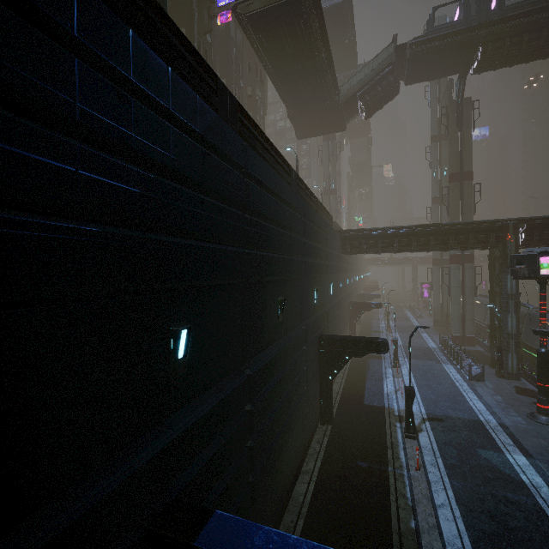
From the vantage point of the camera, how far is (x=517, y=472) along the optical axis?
37.6 feet

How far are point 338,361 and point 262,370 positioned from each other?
323 inches

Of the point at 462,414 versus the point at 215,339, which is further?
the point at 462,414

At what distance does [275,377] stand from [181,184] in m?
6.78

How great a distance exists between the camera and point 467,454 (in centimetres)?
1262

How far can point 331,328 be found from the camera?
1972 cm

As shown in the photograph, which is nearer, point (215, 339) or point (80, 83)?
point (80, 83)

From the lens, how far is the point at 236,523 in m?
3.88

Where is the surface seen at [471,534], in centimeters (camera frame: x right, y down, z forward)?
(630, 833, 878)

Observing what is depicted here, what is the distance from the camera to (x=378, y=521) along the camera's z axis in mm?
9320

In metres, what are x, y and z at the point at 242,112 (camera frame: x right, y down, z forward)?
(-0.94, -4.74, 8.04)

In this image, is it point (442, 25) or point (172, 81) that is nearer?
point (172, 81)

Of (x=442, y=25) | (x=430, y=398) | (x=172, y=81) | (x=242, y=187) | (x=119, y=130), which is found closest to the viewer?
(x=119, y=130)

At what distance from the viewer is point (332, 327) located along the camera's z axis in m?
20.1

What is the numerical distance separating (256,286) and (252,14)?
69.2 ft

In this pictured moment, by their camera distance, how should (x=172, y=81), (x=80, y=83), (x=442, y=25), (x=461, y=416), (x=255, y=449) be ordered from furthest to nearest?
(x=442, y=25) → (x=461, y=416) → (x=255, y=449) → (x=172, y=81) → (x=80, y=83)

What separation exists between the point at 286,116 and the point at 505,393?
68082 mm

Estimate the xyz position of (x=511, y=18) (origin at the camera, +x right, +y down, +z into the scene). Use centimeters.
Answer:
(2035, -2196, 2355)

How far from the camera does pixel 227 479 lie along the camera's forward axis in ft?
19.8

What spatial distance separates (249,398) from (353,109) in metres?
34.2

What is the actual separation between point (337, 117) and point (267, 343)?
103ft

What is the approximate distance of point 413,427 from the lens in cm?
1374

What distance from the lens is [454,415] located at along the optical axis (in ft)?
52.4
